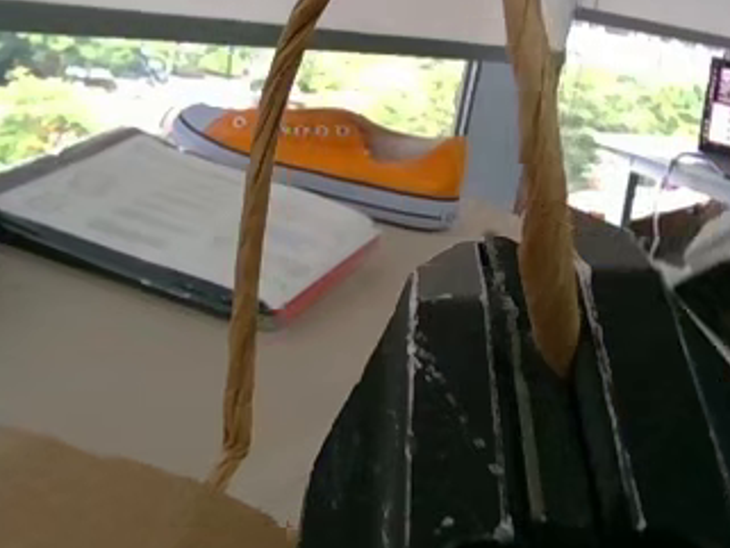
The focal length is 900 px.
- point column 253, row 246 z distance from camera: 153 millimetres
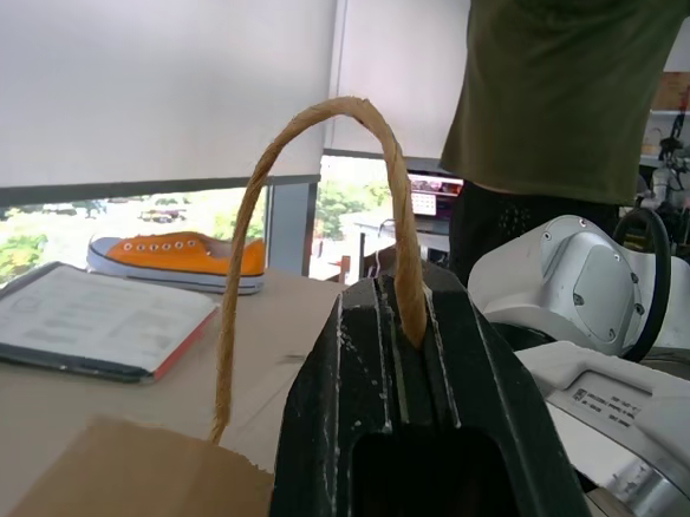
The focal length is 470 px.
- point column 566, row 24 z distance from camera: 916 millimetres
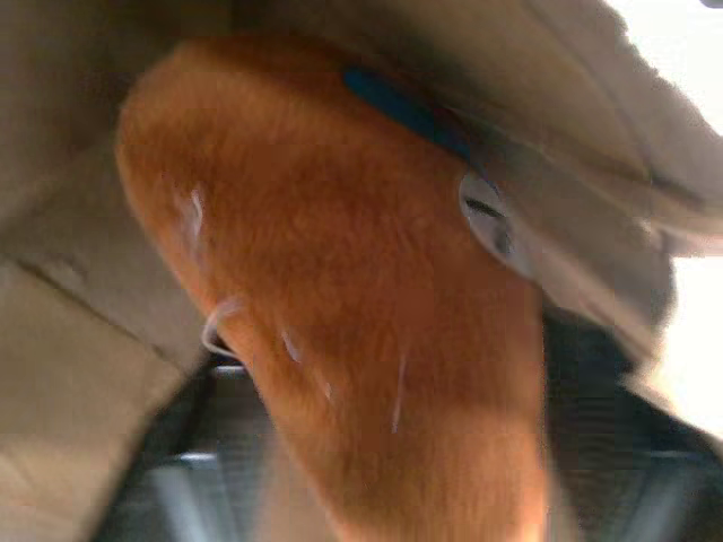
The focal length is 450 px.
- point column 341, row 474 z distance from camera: 64 millimetres
